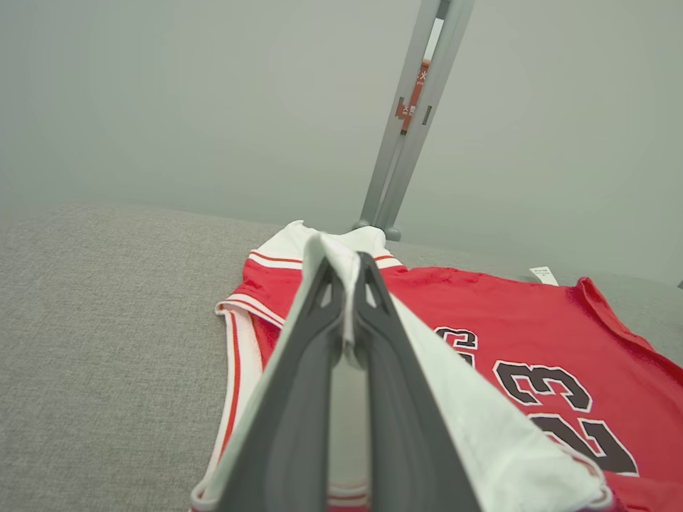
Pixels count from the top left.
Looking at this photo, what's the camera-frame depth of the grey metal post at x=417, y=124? 64.7 cm
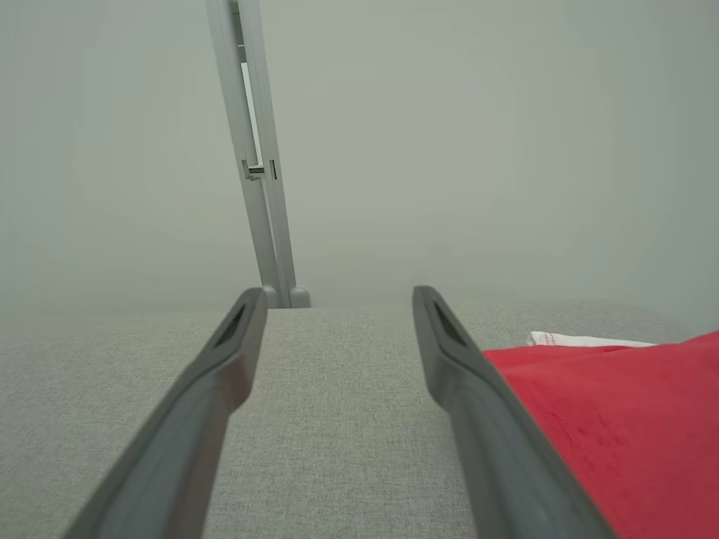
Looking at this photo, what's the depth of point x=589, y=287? 76.5 cm
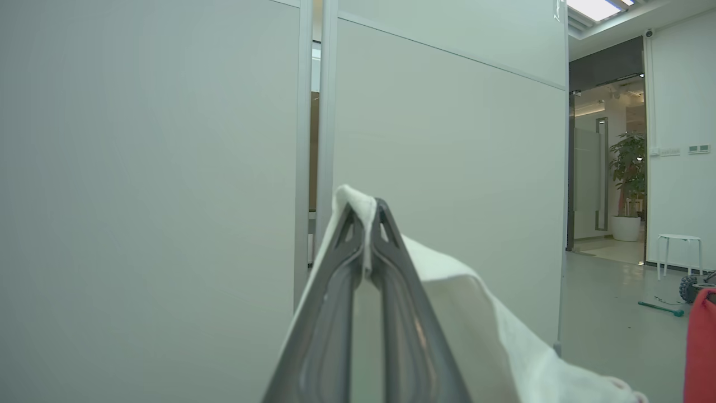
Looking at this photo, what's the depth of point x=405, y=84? 76.0 cm
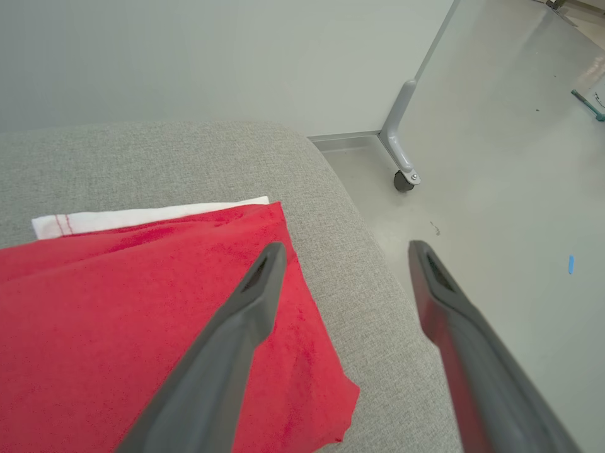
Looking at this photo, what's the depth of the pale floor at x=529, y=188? 99.3 cm
